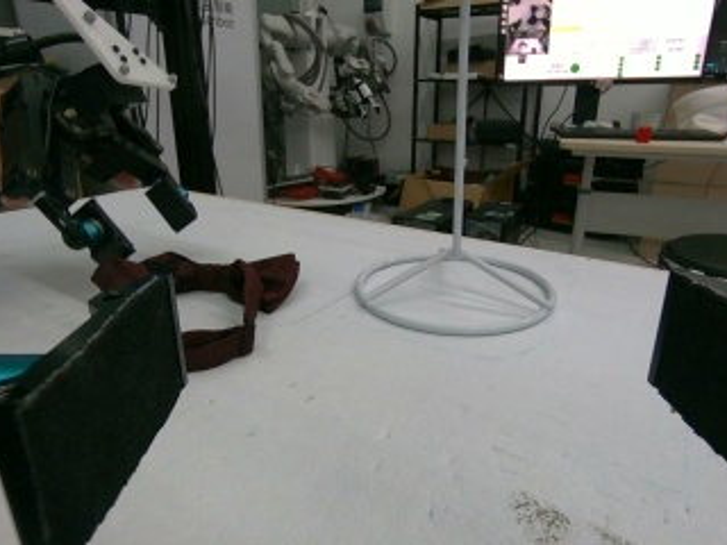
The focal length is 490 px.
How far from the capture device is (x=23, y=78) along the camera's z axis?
0.946 ft

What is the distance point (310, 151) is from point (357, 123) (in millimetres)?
586

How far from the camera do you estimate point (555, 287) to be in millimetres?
349

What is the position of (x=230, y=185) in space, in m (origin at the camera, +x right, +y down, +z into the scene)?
(-0.691, -0.455, 2.565)

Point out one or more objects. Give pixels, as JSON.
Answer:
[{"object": "bow tie", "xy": [228, 287]}]

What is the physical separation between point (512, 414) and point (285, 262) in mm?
185

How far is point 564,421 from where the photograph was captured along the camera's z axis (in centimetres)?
20.9

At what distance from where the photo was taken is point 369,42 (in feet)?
11.113

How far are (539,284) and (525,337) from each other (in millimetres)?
81

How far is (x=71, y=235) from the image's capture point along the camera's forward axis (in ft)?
0.941

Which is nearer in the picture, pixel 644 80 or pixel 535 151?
pixel 644 80

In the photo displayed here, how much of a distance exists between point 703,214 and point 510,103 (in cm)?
171.5

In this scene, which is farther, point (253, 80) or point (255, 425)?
point (253, 80)

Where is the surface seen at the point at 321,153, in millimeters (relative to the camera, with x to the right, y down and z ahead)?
(-283, -804, 3328)

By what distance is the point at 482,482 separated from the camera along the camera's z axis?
0.580 feet

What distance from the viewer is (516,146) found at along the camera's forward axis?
286.9cm

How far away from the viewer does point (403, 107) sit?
347.7 cm

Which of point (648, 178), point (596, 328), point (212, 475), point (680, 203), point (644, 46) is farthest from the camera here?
point (648, 178)
